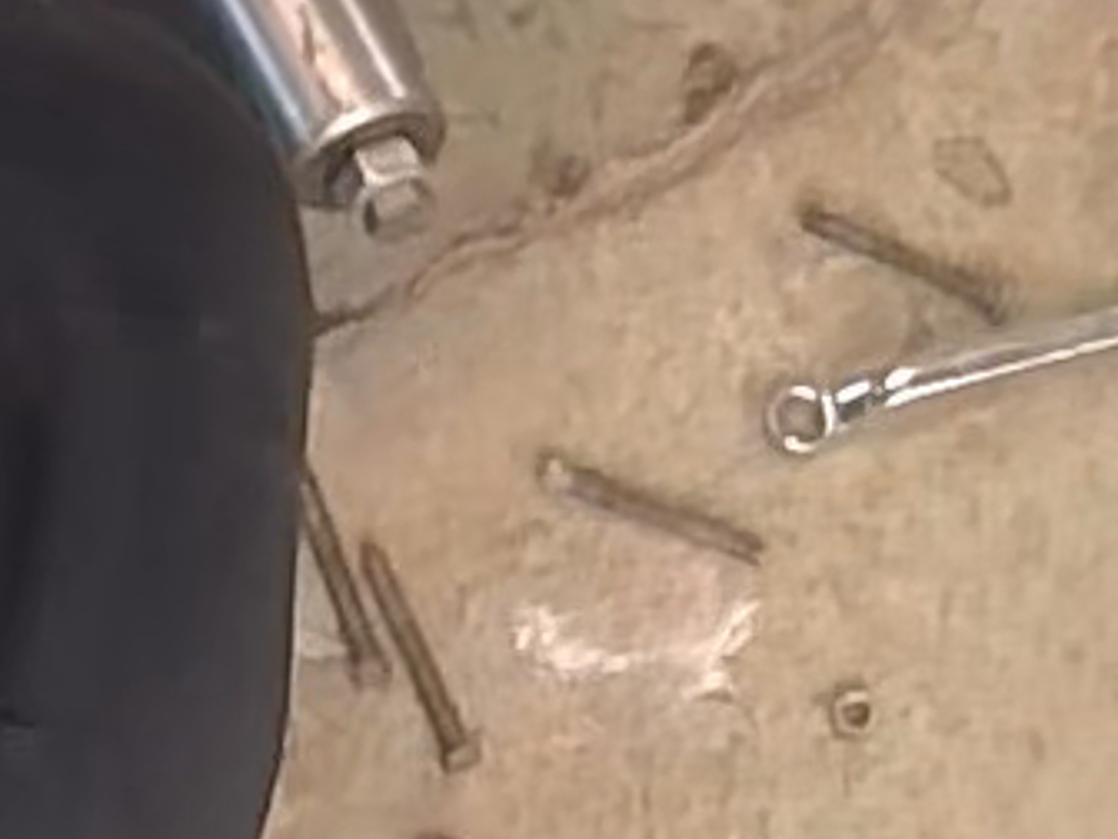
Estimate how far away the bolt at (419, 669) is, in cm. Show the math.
Endpoints: (361, 542), (468, 771)
Actual size: about 9.0 cm
Size in pixels = sqrt((468 - 361)^2 + (771 - 542)^2) = 253 px
Focal length: about 1960 px
Depth = focal length * actual size / size in pixels = 1960 * 9.0 / 253 = 69.7 cm
